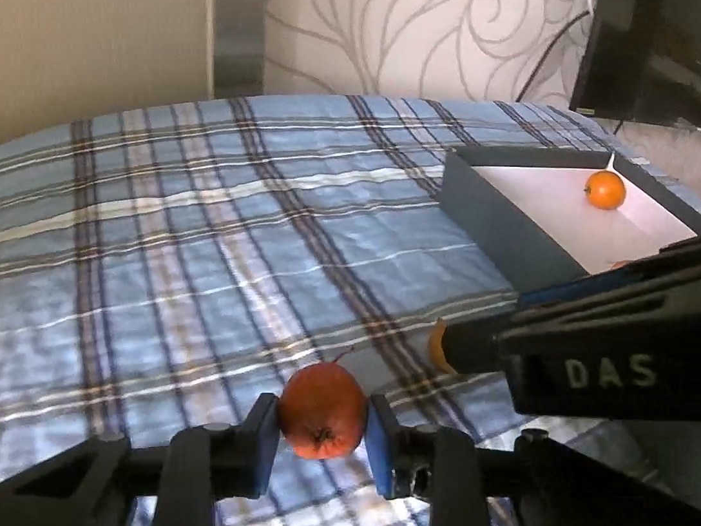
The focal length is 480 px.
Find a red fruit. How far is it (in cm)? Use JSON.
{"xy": [323, 419], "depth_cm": 14.0}
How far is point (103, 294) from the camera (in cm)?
22.1
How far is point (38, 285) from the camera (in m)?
0.22
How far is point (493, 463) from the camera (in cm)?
9.2
